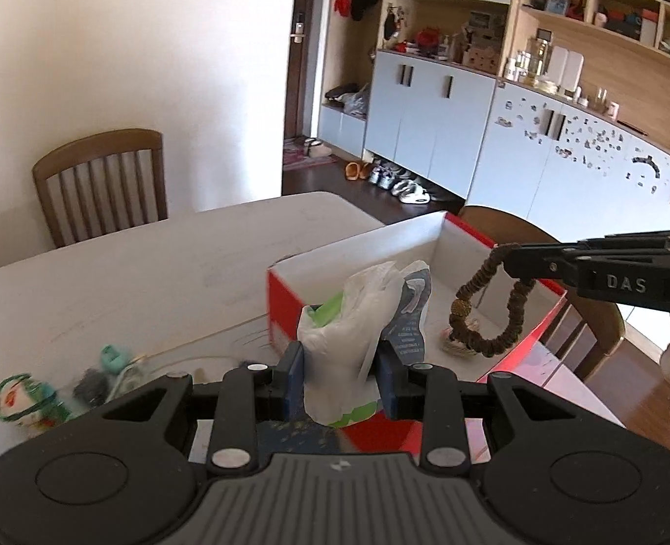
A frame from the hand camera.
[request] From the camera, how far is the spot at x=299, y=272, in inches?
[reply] In this image, the depth of the spot at x=299, y=272 is roughly 15 in.
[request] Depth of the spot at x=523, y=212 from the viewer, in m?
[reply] From the lens, the spot at x=523, y=212 is about 1.81 m away.
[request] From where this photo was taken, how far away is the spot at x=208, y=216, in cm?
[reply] The spot at x=208, y=216 sits 61 cm from the camera.
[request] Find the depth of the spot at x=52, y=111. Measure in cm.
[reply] The range from the camera to the spot at x=52, y=111 is 78 cm.
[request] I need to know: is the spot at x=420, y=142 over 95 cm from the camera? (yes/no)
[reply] yes
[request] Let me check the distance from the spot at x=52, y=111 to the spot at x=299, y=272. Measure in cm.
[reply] A string stretched from the spot at x=52, y=111 to the spot at x=299, y=272 would measure 104 cm.
